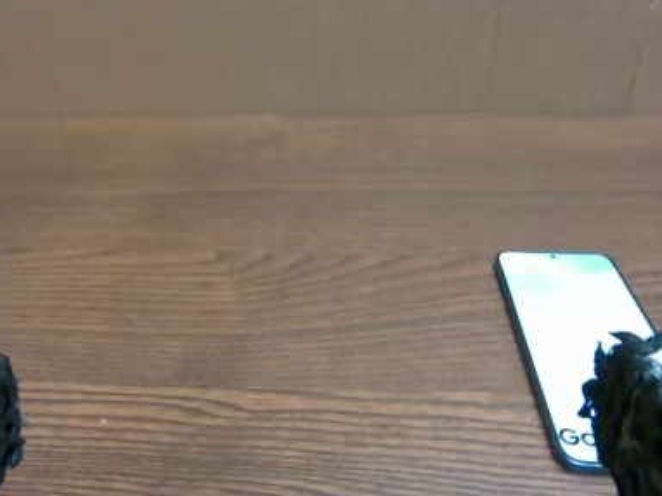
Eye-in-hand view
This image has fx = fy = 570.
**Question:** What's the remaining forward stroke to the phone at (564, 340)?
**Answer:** about 17.3 centimetres

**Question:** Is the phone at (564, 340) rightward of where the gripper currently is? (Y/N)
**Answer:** Y

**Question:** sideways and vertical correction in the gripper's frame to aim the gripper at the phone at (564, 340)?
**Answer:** right 15.3 centimetres, down 14.5 centimetres

